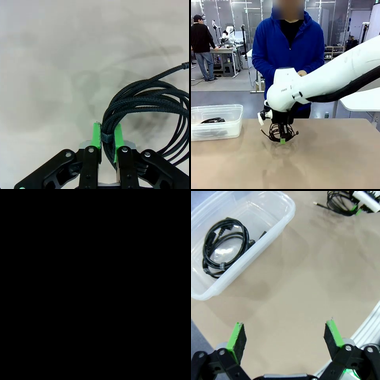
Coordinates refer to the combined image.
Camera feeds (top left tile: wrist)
- Depth-wise, how much farther is point (x=14, y=141) than point (x=69, y=83)? No need to be exact. Say it as you would aloud.
- five centimetres
- Estimate the camera's range to point (x=7, y=29). No need to be exact. Say it as you would aloud.
- seventeen centimetres
- What's the z-distance of point (x=64, y=31) from the camera? No need to be exact. Say it as you would aloud.
- sixteen centimetres
